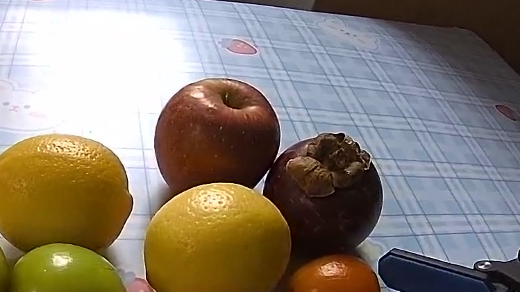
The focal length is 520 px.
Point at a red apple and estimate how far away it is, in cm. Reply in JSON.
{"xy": [217, 134], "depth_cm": 23.6}
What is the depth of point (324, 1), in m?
0.615
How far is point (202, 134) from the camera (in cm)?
23.6
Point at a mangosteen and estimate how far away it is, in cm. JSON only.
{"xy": [323, 199], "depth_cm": 22.7}
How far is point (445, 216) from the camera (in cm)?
30.4
